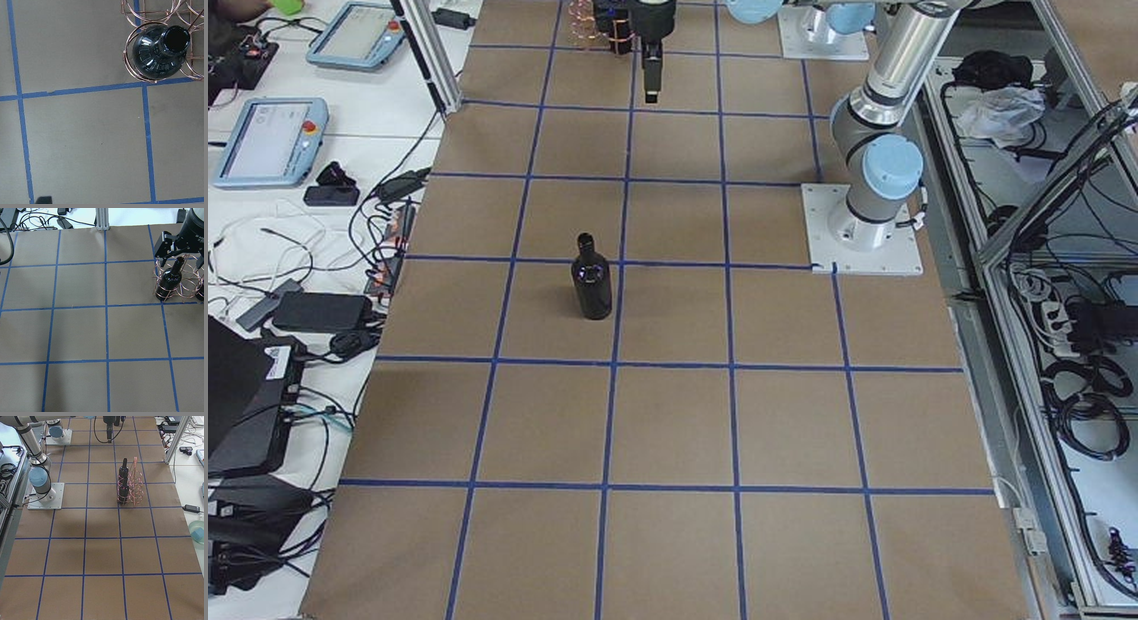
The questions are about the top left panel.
<question>What depth would a depth sensor at the camera report for the basket seen at (199, 2)? No need to be exact.</question>
<answer>0.48 meters.</answer>
<question>How far into the scene is the spot at (129, 200), counting from the camera? No need to be exact.</question>
<answer>0.52 meters.</answer>
<question>The spot at (164, 99) to the basket seen at (199, 2), how far? No need to be exact.</question>
<answer>0.19 meters.</answer>
<question>Camera-to-spot at (148, 136) range? No need to be exact.</question>
<answer>0.50 meters.</answer>
<question>what's the real distance the spot at (197, 162) to the spot at (9, 131)
No need to be exact.</question>
<answer>0.37 meters.</answer>
